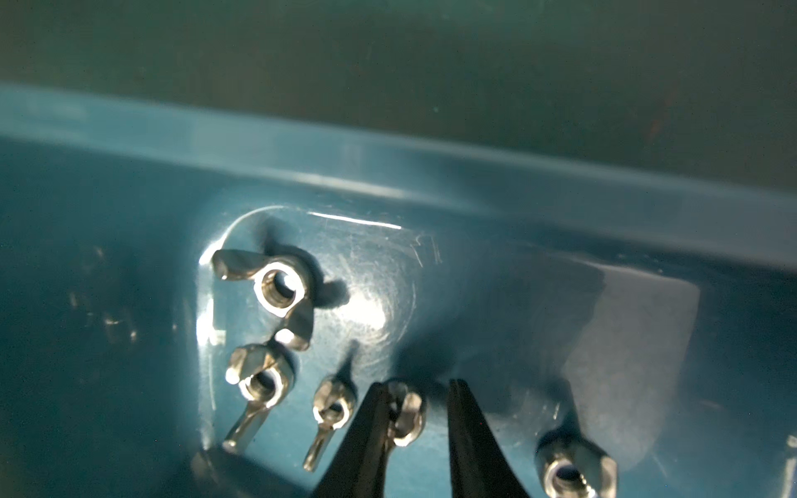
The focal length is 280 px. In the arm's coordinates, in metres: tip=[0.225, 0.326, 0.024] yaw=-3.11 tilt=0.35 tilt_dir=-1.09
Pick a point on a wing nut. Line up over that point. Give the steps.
Wing nut: pixel (404, 413)
Where the gripper would land: (412, 408)
Error right in the image ≈ -0.002 m
Error up in the image ≈ 0.000 m
Image right, in the arm's axes = (cos(yaw), sin(yaw)) = (cos(-3.11), sin(-3.11)) = (-1.000, -0.032)
Image up, in the arm's axes = (-sin(yaw), cos(yaw)) = (0.032, -1.000)
Move = error right × image right + error up × image up = -0.002 × (-1.000, -0.032) + 0.000 × (0.032, -1.000) = (0.002, 0.000) m
New position = tip + move = (0.225, 0.326) + (0.002, 0.000) = (0.227, 0.326) m
Distance to move = √(0.002² + 0.000²) = 0.002 m
Lined up already (within 0.02 m)? 0.002 < 0.02, so yes
